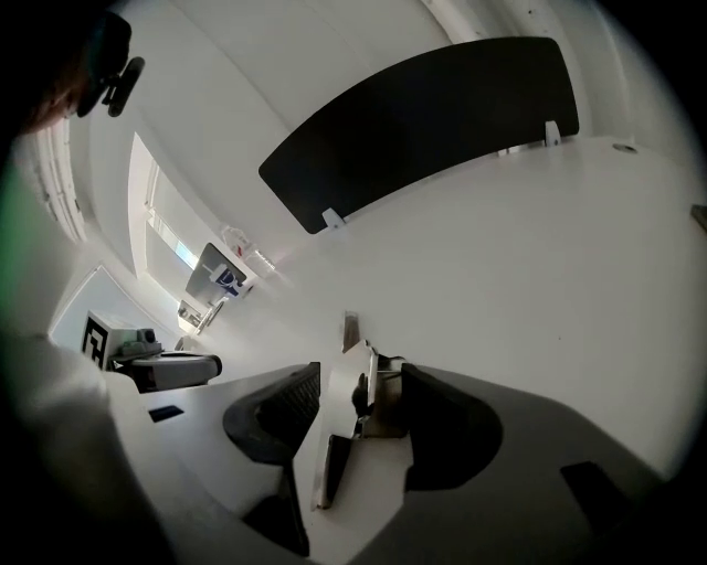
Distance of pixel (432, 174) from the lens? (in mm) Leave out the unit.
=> 326
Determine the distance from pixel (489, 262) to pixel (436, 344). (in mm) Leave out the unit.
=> 105
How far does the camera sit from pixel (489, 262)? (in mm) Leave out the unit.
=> 148
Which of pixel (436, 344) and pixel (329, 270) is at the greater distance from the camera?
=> pixel (329, 270)
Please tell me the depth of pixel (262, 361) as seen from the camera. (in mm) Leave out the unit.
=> 258
